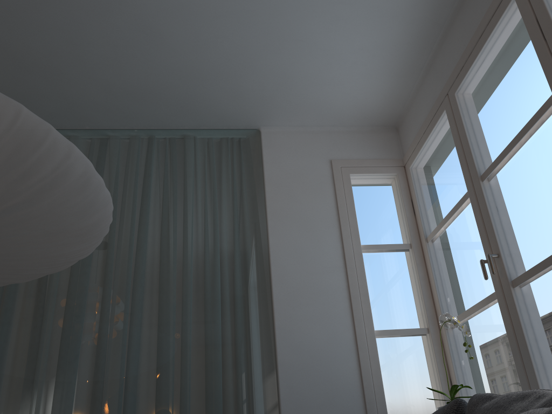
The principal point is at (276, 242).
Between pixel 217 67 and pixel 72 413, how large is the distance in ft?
6.51

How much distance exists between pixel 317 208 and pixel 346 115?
674mm

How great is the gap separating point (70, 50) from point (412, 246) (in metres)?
2.22

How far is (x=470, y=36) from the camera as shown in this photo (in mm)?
2315

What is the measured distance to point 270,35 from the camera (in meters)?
2.51

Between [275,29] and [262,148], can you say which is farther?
[262,148]

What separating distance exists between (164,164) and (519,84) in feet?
84.1

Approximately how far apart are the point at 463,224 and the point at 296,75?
85.3 ft

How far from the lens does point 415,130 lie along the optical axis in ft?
9.82

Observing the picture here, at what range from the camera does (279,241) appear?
113 inches

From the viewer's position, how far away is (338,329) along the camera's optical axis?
2669 mm

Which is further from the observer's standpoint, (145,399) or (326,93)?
(326,93)

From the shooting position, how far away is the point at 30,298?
259 centimetres

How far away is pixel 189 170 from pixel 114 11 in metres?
1.00

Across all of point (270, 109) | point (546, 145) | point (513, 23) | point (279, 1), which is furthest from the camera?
point (513, 23)

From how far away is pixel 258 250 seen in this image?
2.83 m

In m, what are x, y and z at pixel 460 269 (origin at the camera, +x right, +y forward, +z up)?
(10.37, 26.77, -1.48)

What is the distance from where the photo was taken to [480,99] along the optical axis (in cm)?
3250

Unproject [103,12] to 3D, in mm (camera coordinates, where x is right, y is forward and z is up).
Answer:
(-838, 2311, 1119)

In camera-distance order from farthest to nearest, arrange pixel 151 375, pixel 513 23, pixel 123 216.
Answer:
pixel 513 23, pixel 123 216, pixel 151 375

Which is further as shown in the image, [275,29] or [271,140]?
[271,140]

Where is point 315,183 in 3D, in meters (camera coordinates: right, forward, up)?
(0.25, 3.07, 0.38)

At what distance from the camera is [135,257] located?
108 inches
